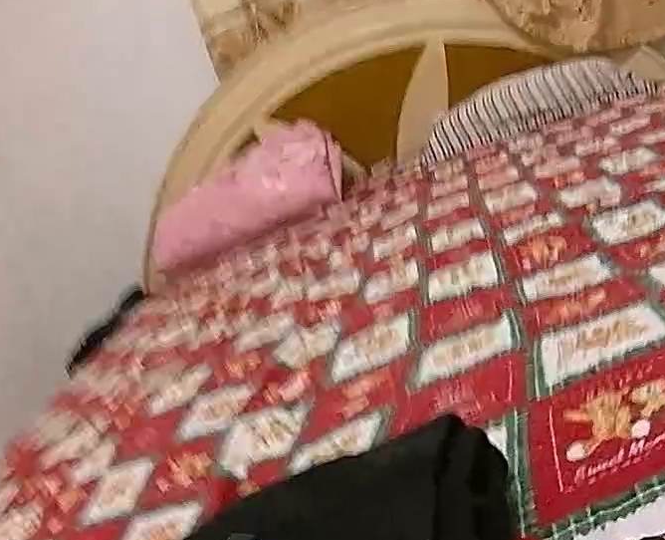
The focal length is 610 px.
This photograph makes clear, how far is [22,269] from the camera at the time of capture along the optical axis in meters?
2.30

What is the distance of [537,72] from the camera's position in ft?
5.21

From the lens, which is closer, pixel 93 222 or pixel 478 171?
pixel 478 171

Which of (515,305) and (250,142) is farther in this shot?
(250,142)

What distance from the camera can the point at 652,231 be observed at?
0.52m

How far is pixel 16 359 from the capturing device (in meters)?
2.09

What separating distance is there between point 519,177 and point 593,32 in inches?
39.51

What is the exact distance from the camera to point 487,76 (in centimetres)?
180.3

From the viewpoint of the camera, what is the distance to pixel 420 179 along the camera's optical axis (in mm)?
1366

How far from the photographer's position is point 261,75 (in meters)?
1.95

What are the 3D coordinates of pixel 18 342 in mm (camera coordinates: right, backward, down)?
(-1216, -2131, 220)

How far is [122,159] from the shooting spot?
2172 millimetres

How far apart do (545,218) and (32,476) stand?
2.503 feet

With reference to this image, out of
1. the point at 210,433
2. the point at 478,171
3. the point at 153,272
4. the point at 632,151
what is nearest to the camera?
the point at 210,433

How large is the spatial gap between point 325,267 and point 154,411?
1.289 feet

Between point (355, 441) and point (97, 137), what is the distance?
82.69 inches

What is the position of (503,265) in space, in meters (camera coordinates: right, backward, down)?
(0.169, -0.599, -0.006)

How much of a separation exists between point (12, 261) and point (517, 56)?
2001mm

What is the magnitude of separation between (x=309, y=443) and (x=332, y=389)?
0.09 meters

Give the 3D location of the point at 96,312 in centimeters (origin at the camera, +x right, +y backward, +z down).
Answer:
(-95.2, -233.8, 13.6)

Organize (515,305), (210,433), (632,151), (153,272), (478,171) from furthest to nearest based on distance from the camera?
(153,272) → (478,171) → (632,151) → (210,433) → (515,305)

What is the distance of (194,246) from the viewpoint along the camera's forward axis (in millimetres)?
1718

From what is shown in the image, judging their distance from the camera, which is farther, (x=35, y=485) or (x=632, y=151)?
(x=632, y=151)
